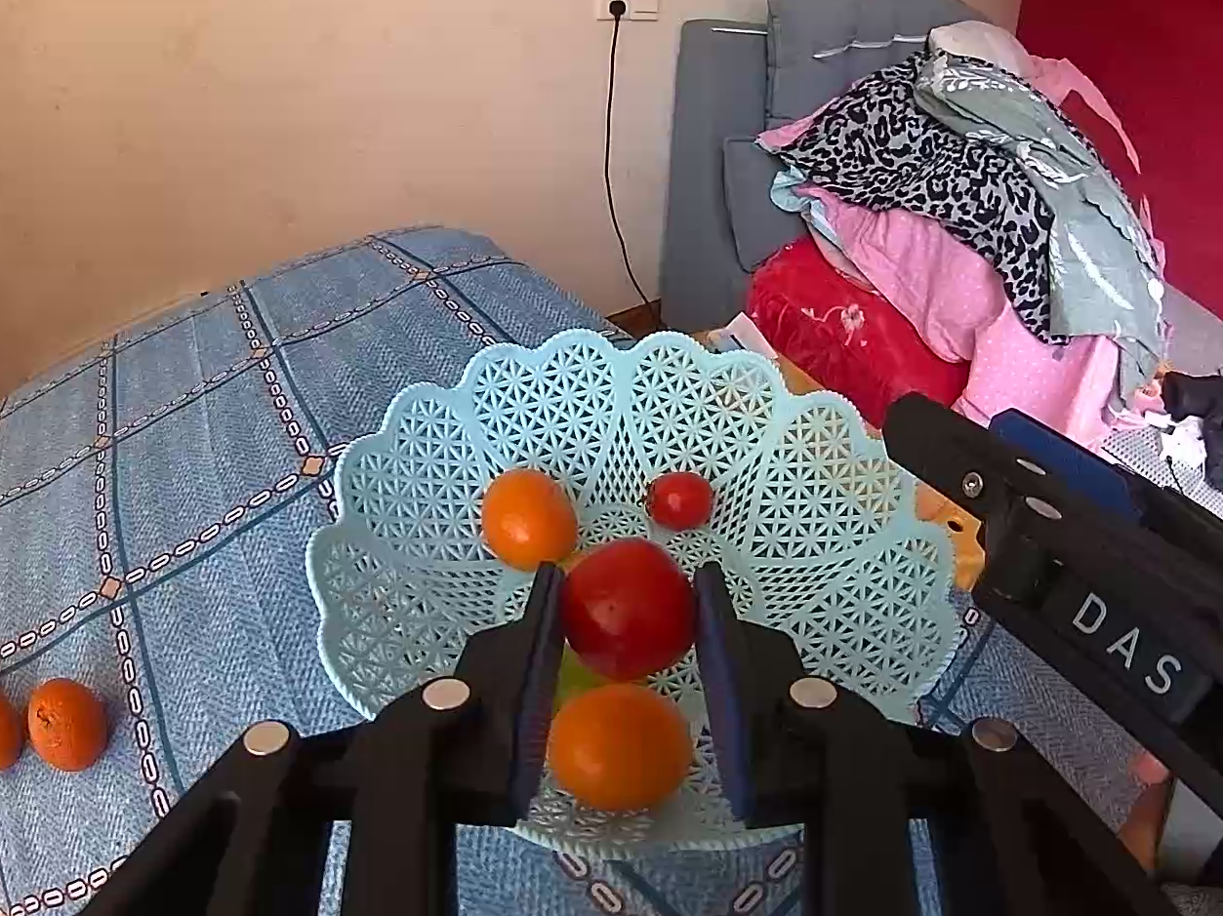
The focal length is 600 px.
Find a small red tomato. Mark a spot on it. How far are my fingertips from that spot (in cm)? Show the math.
Where the fingertips would meet: at (623, 589), depth ≈ 13.1 cm
Small red tomato: at (678, 500), depth ≈ 24.5 cm
Forward = object depth - fingertip depth = 24.5 - 13.1 = 11.4 cm
Right of the fingertips ≈ 2.3 cm
Down from the fingertips ≈ -0.7 cm
Total distance = √(forward² + right² + down²) = √(11.4² + 2.3² + (-0.7)²) = 11.7 cm
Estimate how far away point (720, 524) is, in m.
0.26
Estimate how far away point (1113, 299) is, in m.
0.76
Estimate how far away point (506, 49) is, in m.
1.01
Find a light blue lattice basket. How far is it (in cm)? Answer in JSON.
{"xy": [428, 466], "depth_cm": 23.2}
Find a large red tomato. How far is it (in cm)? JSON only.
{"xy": [630, 608], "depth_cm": 10.9}
